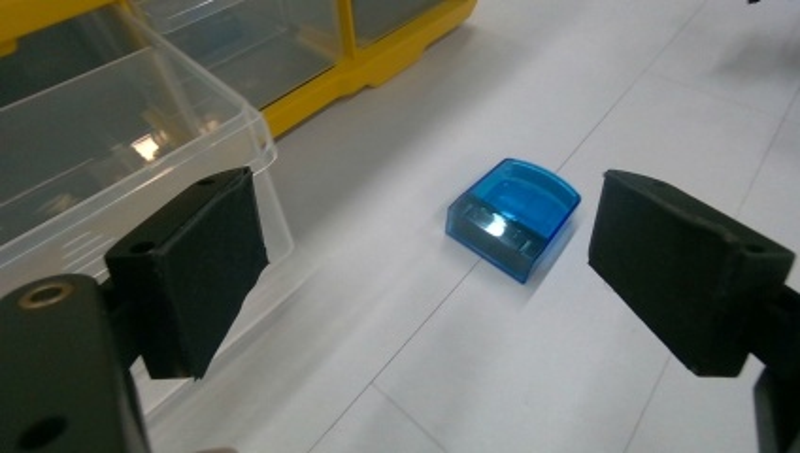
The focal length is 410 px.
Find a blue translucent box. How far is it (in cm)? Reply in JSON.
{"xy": [510, 214], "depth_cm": 20.1}
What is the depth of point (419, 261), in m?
0.212
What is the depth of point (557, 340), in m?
0.184
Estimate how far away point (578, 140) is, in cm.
26.5
